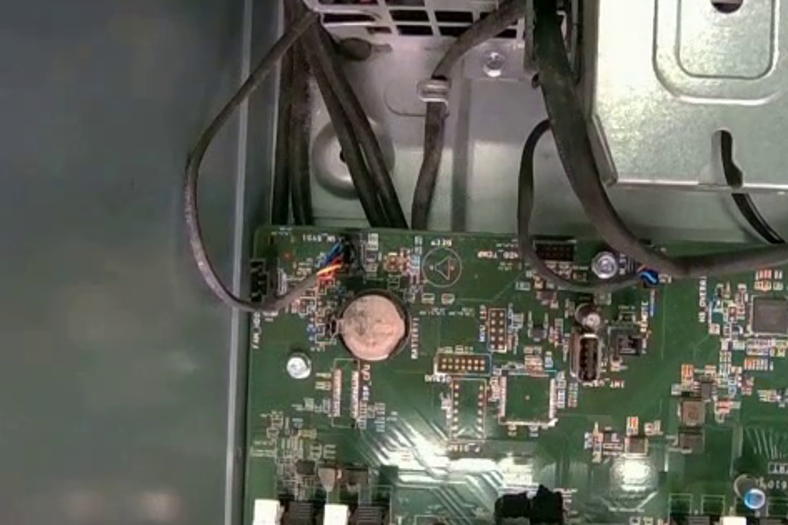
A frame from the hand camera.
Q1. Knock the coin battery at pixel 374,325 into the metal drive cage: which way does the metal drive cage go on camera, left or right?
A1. right

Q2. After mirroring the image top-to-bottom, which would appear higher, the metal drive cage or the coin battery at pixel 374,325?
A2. the coin battery

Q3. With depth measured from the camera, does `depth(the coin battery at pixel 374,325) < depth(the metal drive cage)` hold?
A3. no

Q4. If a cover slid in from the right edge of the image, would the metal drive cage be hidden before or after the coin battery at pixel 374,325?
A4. before

